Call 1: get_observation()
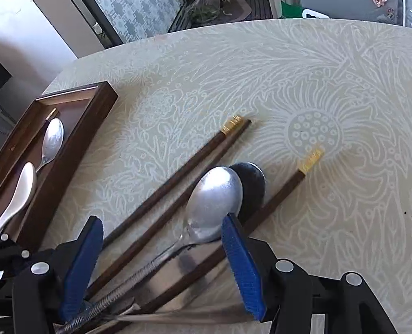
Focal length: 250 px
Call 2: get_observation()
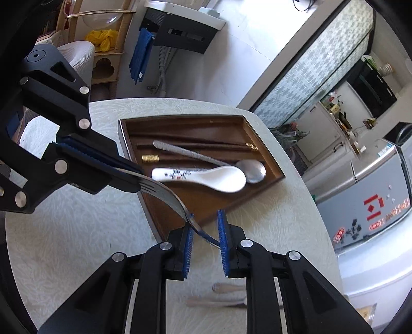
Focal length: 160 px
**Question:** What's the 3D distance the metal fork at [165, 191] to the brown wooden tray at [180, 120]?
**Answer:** About 19.7 centimeters.

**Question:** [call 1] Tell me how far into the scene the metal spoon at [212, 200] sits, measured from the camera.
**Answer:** About 15.6 centimeters.

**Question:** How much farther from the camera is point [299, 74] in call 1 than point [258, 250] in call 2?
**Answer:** 15.5 centimeters.

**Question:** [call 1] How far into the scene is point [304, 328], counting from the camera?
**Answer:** About 5.6 centimeters.

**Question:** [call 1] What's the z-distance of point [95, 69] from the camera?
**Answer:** About 37.0 centimeters.

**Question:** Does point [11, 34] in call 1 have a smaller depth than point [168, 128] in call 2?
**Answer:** Nope.

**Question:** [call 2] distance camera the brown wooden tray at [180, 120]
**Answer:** About 25.9 centimeters.

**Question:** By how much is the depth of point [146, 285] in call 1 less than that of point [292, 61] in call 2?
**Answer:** 45.0 centimeters.

